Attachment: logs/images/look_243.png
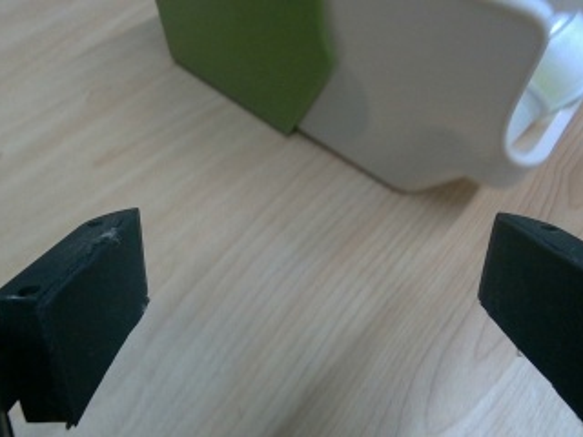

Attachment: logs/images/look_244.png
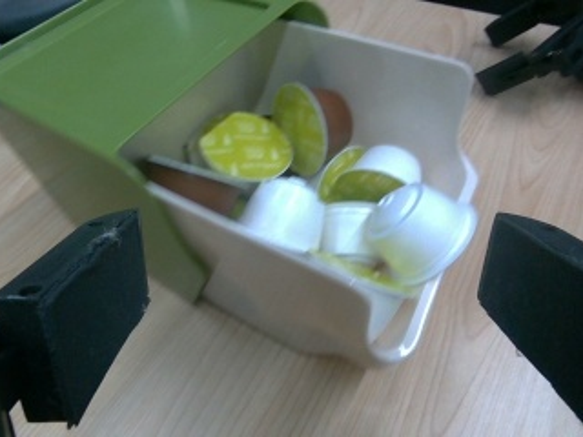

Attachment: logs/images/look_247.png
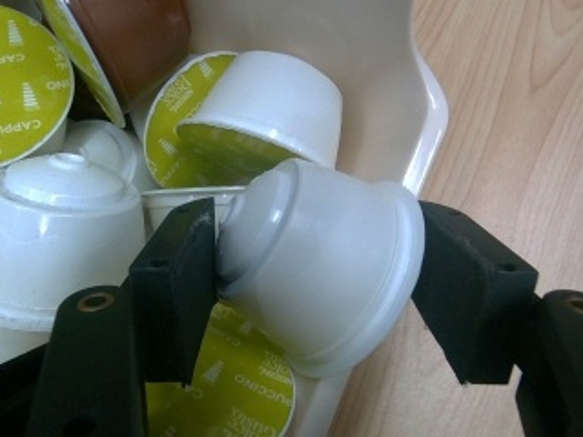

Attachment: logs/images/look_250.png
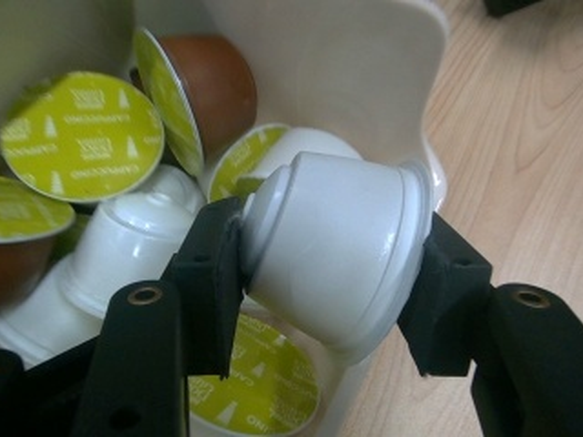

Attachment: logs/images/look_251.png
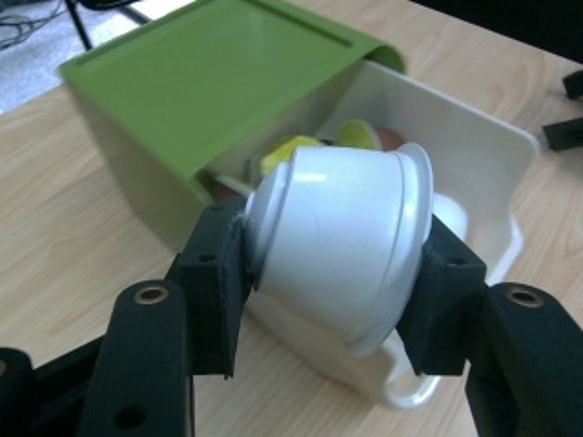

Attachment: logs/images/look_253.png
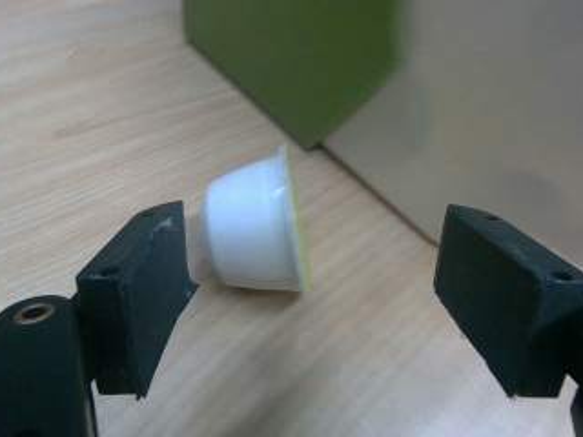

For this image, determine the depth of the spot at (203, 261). 15.4 centimeters.
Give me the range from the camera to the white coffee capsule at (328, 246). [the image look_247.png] 8.2 centimeters.
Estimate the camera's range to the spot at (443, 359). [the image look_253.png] 14.5 centimeters.
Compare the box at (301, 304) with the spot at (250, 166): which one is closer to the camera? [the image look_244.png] The box at (301, 304).
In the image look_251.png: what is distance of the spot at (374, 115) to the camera 25.0 centimeters.
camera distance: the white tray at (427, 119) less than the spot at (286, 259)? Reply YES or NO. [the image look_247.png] NO.
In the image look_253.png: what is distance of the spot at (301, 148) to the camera 20.0 centimeters.
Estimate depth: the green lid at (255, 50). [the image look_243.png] 21.7 centimeters.
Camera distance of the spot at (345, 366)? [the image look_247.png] 8.8 centimeters.
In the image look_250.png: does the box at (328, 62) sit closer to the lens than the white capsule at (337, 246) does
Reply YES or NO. NO.
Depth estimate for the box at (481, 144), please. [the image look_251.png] 22.0 centimeters.
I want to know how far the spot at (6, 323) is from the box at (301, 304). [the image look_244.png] 11.8 centimeters.
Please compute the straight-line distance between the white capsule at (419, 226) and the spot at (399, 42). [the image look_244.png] 30.4 centimeters.
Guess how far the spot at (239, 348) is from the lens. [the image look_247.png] 10.2 centimeters.
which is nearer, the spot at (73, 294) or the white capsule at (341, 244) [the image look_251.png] The white capsule at (341, 244).
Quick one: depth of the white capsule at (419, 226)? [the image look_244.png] 18.7 centimeters.
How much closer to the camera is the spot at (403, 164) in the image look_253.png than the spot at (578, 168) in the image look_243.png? 7.1 centimeters.
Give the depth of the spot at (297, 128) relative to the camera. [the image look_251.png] 25.6 centimeters.
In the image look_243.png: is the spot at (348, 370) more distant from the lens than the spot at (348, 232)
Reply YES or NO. NO.
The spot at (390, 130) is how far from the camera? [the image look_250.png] 14.8 centimeters.
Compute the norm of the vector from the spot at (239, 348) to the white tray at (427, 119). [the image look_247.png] 7.9 centimeters.
